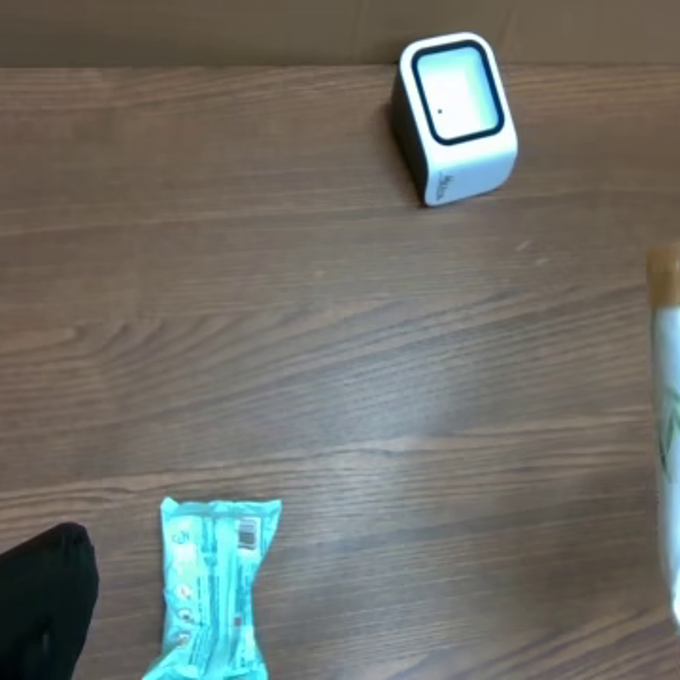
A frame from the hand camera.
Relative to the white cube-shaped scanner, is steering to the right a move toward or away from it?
toward
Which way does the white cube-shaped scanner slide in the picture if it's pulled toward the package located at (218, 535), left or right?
left
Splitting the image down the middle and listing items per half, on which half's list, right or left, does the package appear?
left
